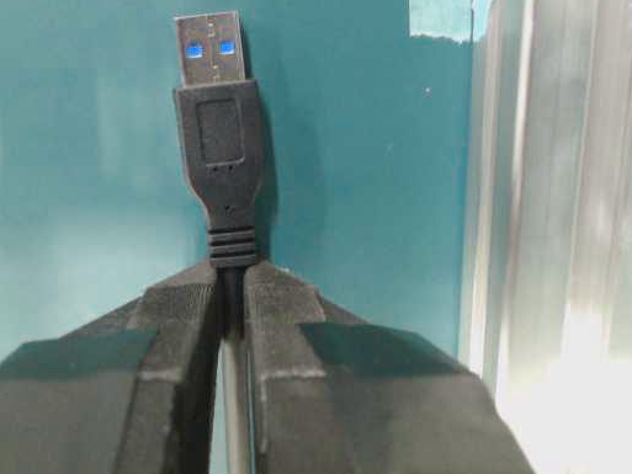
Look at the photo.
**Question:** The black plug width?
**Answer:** 0.013 m.

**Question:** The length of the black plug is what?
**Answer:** 0.040 m.

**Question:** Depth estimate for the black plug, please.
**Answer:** 0.127 m.

